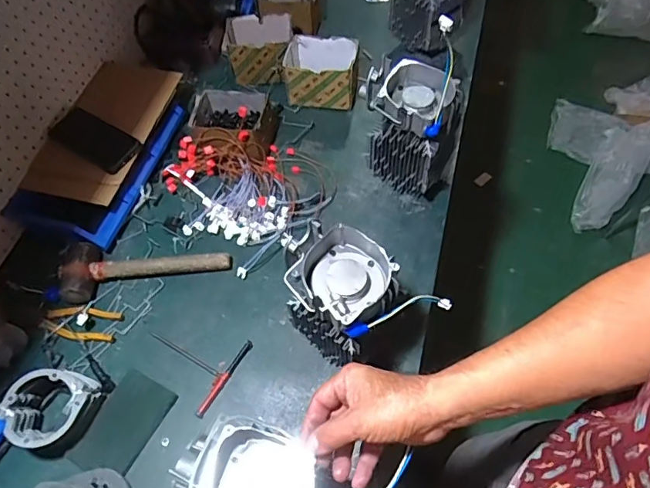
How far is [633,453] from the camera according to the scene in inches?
10.32

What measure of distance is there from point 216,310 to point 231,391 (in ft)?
0.463

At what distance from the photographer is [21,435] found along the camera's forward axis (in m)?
0.648

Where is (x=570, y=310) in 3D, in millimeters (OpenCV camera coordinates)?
(200, 54, 392)

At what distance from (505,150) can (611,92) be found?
57.1cm

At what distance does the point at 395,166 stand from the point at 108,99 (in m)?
0.557

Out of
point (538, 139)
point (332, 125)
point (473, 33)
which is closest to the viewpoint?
point (332, 125)

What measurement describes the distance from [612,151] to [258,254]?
159.0 centimetres

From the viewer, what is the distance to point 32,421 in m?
0.682

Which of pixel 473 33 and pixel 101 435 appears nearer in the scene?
pixel 101 435

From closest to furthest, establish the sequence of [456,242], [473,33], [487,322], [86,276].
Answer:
[86,276] < [473,33] < [487,322] < [456,242]

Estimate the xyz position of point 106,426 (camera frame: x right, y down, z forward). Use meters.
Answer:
(-0.318, 0.265, 0.708)

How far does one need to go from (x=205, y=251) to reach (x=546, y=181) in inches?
56.17

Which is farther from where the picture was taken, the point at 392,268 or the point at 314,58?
the point at 314,58

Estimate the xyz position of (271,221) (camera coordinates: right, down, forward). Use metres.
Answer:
(-0.095, -0.039, 0.866)

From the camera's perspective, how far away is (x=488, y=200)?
1.767 m

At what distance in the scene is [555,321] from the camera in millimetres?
395

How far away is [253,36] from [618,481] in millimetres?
1029

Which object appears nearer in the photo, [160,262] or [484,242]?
[160,262]

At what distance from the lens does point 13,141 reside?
2.719 feet

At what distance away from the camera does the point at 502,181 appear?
181.4 centimetres

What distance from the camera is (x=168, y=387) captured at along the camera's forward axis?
2.431 ft

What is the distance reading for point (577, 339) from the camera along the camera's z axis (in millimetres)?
378
